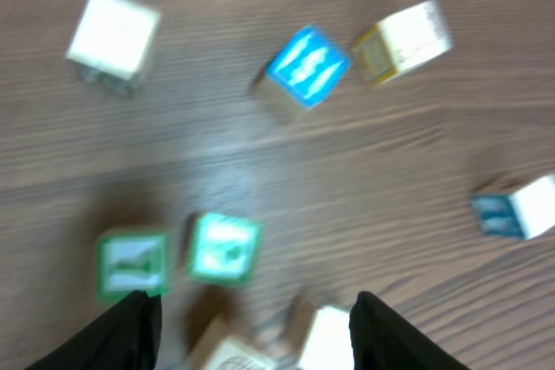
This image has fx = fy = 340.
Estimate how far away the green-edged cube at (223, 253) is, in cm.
15.7
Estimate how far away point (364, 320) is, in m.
0.084
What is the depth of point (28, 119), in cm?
17.3
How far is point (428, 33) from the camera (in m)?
0.186
